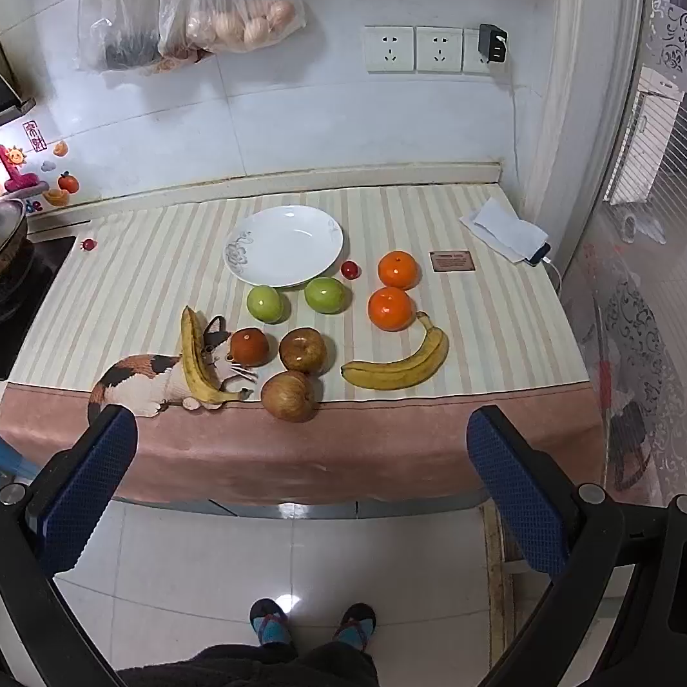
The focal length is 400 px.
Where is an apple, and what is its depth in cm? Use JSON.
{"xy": [323, 294], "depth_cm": 58.9}
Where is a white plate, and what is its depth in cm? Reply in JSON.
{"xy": [284, 244], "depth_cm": 73.1}
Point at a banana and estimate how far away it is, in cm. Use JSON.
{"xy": [420, 367], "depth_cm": 51.1}
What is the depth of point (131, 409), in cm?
55.0
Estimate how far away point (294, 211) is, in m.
0.762
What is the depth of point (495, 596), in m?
0.834
